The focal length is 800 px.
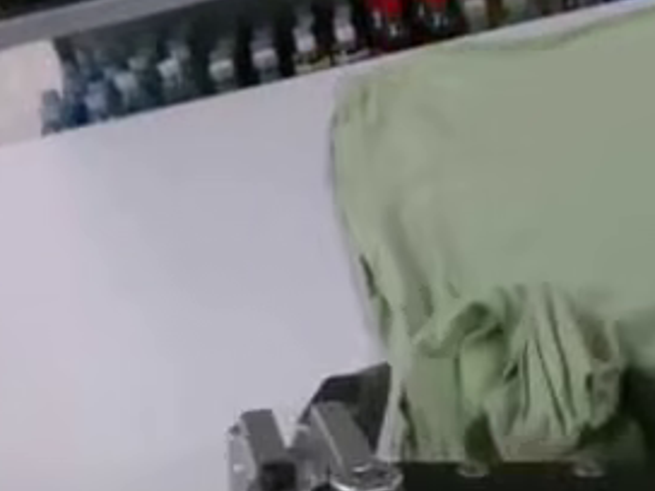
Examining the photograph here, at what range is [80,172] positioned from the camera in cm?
48.4

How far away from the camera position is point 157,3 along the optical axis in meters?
1.276

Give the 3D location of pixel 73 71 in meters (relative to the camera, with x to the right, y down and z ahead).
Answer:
(-0.454, -0.320, 1.528)

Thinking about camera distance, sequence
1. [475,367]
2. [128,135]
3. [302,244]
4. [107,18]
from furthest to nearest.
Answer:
1. [107,18]
2. [128,135]
3. [302,244]
4. [475,367]

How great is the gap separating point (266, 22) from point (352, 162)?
119.0cm

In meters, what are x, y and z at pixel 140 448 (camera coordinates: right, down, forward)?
(-0.059, 0.065, 0.275)

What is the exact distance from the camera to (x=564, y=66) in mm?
431

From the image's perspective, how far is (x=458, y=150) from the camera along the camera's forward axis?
1.256 ft

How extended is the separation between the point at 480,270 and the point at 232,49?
1202 mm

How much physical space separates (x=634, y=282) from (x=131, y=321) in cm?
19.9

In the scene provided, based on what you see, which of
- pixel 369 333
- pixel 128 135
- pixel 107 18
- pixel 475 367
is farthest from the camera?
pixel 107 18

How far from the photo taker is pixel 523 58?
0.454 m

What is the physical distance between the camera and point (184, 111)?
527 mm

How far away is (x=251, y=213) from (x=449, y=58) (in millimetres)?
175

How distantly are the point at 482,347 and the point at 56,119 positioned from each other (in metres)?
1.280

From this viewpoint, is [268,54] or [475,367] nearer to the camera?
[475,367]

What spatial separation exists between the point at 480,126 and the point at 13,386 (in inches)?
9.26

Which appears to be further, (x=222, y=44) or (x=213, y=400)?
(x=222, y=44)

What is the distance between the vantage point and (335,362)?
11.08 inches

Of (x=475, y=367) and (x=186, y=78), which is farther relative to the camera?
(x=186, y=78)

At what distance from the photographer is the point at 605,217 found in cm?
29.9

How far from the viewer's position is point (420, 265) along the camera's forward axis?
311mm

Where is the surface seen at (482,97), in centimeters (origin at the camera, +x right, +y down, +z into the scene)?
(8.5, -8.1, 42.5)
